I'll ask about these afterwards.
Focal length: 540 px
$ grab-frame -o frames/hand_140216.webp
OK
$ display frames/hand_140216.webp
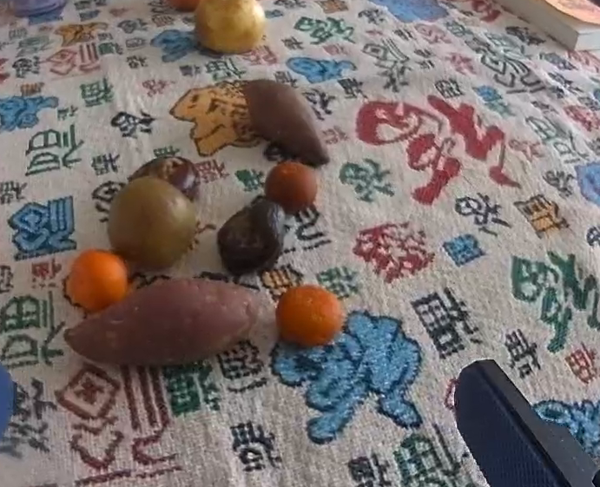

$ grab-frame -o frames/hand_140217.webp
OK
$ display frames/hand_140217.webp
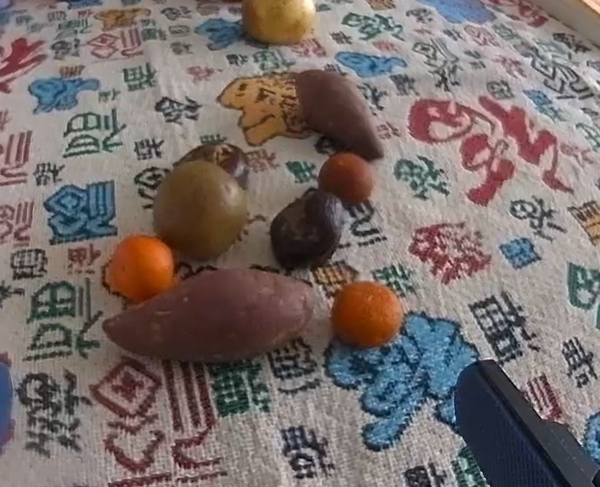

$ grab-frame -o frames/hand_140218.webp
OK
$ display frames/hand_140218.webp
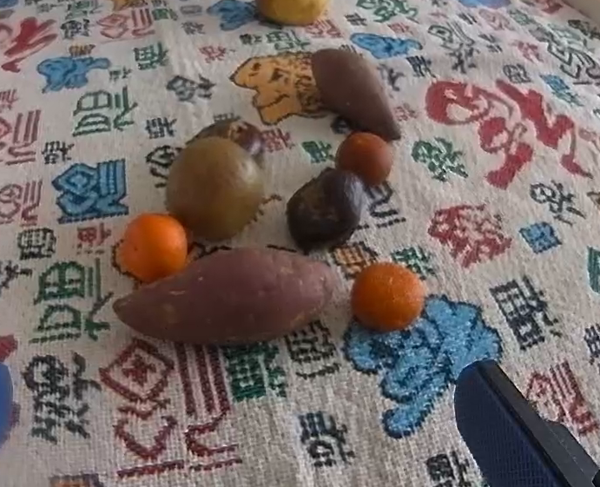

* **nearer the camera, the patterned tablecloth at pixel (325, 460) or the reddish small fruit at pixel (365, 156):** the patterned tablecloth
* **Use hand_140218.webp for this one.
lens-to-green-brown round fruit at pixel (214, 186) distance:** 250 mm
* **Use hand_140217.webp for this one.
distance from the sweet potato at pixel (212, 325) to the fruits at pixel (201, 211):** 63 mm
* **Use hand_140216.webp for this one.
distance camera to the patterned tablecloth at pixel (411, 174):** 367 mm
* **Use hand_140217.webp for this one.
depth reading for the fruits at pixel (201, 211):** 258 mm
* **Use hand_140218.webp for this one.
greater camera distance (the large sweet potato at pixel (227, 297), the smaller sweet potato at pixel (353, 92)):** the smaller sweet potato
